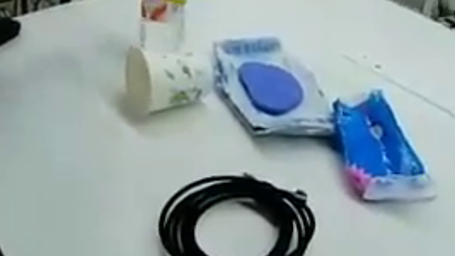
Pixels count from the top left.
- Viewing this photo on a small screen that starts at the top and scrolls down, which of the paper cup or the bottle @ (161, 16) comes into view first? Return JSON.
- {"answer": "the bottle"}
- If this picture were rotated 90 degrees counterclockwise, which of the bottle @ (161, 16) or the paper cup would be further left? Return JSON.
- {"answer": "the bottle"}
